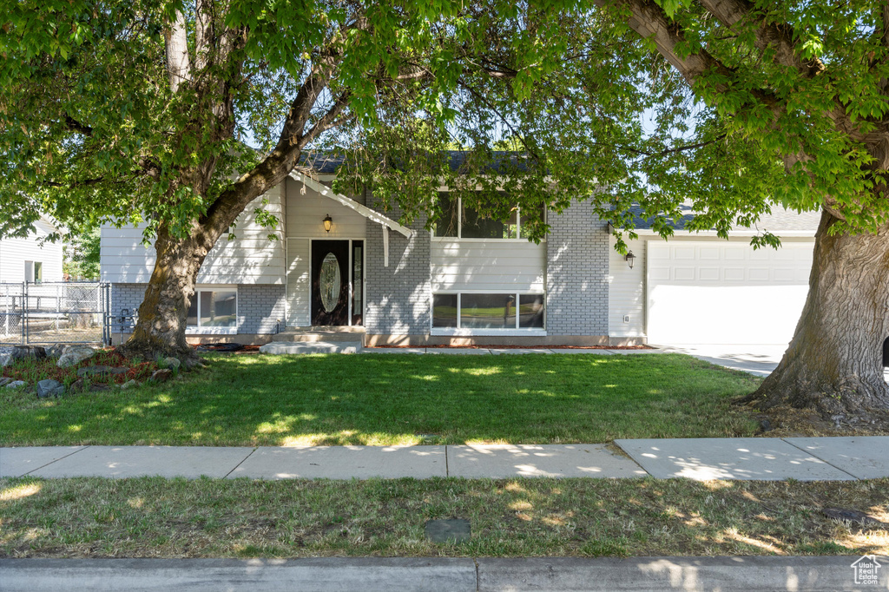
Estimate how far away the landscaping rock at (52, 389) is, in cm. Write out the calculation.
Edge pixels: (37, 388), (64, 387)
Real size ≈ 38.3 cm
Size in pixels = √((64 - 37)² + (388 - 387)²) = 27 px
Focal length ≈ 570 px
Depth = focal length × real size / size in pixels = 570 × 38.3 / 27 = 808.6 cm
